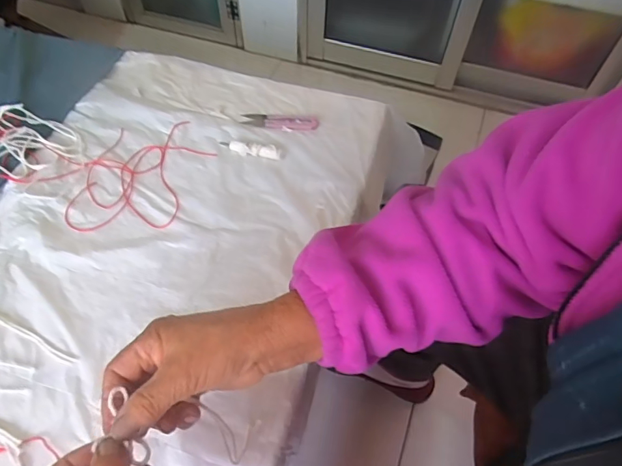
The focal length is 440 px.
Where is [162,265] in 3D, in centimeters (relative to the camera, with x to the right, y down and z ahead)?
(-15.9, 3.4, 46.5)

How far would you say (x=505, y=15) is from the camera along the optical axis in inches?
46.64

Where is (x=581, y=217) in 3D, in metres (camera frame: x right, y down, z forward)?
(0.159, -0.009, 0.269)

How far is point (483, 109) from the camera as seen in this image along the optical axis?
1.327 metres

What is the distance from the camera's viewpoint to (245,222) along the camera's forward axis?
1.627 ft

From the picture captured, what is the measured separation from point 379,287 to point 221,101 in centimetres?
41.6

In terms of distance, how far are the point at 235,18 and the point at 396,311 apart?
1.284 metres

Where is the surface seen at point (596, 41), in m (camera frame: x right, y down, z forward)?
(0.746, -0.502, 1.200)

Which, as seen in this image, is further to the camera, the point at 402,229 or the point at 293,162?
the point at 293,162

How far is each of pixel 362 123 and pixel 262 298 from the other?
0.914ft

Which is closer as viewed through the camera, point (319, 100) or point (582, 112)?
point (582, 112)

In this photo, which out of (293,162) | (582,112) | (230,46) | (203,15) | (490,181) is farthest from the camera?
(203,15)

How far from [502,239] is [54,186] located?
0.493m

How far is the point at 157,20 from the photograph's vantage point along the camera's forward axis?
1453 mm

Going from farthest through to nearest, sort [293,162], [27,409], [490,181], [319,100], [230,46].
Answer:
[230,46] > [319,100] > [293,162] > [27,409] > [490,181]

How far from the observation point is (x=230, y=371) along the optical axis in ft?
0.954

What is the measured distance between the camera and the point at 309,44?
1334mm

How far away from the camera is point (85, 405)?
0.384 metres

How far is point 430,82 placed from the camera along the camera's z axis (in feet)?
4.227

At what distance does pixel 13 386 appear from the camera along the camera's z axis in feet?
1.283

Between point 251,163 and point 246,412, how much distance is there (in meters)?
0.294

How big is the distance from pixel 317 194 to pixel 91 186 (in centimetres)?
27.3

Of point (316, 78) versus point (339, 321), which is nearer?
point (339, 321)
